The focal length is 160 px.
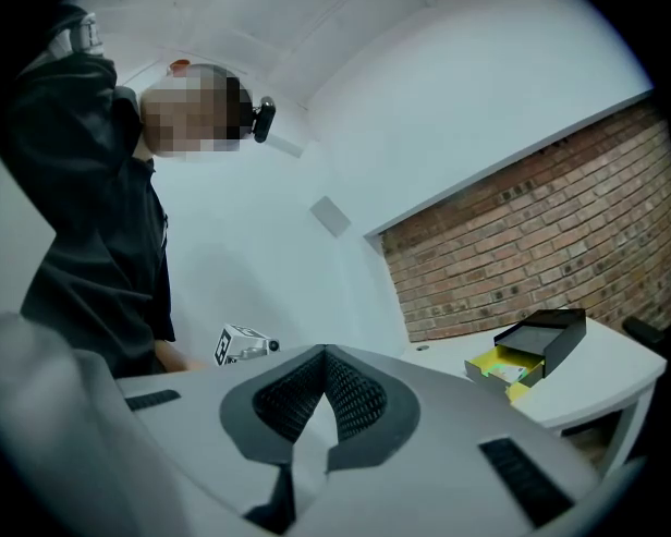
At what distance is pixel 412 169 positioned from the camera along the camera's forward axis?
71.5 cm

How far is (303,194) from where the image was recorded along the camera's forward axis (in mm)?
946

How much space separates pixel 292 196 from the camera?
878 millimetres

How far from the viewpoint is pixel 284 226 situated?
774 mm

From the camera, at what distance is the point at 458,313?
71.0cm

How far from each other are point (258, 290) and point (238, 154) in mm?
772

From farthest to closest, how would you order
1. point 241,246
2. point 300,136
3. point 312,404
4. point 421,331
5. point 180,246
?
point 300,136 → point 421,331 → point 241,246 → point 180,246 → point 312,404

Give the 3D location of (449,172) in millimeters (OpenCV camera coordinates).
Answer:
(524, -433, 603)

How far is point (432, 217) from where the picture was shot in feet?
2.635

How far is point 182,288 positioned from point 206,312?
11.3cm

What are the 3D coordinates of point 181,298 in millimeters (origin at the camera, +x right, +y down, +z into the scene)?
(-488, 101, 398)

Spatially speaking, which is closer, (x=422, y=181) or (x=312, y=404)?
(x=312, y=404)

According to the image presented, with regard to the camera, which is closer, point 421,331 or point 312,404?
point 312,404

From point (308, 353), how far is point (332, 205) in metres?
0.868

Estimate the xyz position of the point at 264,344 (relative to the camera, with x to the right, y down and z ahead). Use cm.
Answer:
(-11.5, 12.5, 24.0)

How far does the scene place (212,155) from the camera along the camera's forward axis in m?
0.607

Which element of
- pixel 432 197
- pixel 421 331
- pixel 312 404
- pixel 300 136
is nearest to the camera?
pixel 312 404

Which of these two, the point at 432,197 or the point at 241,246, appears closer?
the point at 241,246

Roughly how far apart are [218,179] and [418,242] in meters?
1.076

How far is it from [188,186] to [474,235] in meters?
1.316

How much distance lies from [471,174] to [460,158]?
0.097 meters

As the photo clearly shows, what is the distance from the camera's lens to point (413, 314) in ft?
2.870

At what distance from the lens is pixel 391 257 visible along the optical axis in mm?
980
